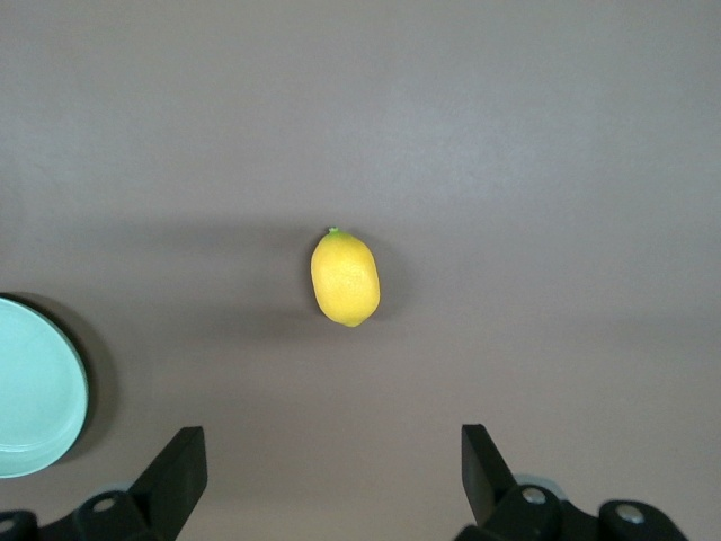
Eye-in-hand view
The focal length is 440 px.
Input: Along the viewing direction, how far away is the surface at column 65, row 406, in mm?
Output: I'd say 463mm.
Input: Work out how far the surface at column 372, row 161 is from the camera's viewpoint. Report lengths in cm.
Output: Close to 41.4cm.
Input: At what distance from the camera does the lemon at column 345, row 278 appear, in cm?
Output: About 38.2cm.
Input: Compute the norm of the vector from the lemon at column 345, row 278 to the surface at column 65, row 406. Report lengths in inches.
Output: I get 13.5in.
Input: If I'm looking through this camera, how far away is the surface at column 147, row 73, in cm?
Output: 40.1cm or so.
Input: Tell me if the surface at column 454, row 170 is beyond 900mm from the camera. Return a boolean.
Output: false
